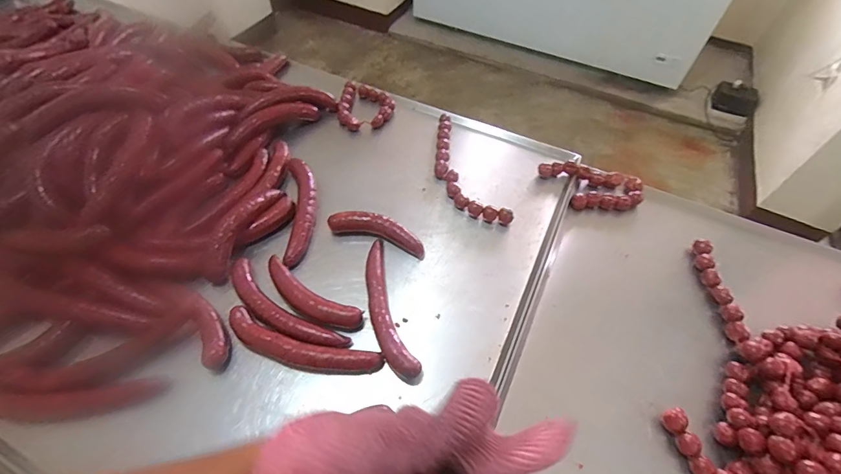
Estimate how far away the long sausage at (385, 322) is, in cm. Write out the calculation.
Endpoints: (371, 245), (413, 381)
Physical size ~ 26.6 cm
Size in pixels = sqrt((413 - 371)**2 + (381 - 245)**2) = 142 px
Focal length ~ 400 px
Distance = focal length * physical size / size in pixels = 400 * 26.6 / 142 = 74.9 cm
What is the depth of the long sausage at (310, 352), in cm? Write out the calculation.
Endpoints: (229, 314), (383, 367)
Physical size ~ 28.3 cm
Size in pixels = sqrt((383 - 229)**2 + (367 - 314)**2) = 163 px
Distance = focal length * physical size / size in pixels = 400 * 28.3 / 163 = 69.4 cm
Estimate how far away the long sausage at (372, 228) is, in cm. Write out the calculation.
Endpoints: (327, 219), (424, 248)
Physical size ~ 21.7 cm
Size in pixels = sqrt((424 - 327)**2 + (248 - 219)**2) = 101 px
Distance = focal length * physical size / size in pixels = 400 * 21.7 / 101 = 85.9 cm
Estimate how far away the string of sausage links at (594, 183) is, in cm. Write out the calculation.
Endpoints: (537, 173), (643, 198)
Physical size ~ 26.4 cm
Size in pixels = sqrt((643 - 537)**2 + (198 - 173)**2) = 109 px
Distance = focal length * physical size / size in pixels = 400 * 26.4 / 109 = 96.9 cm
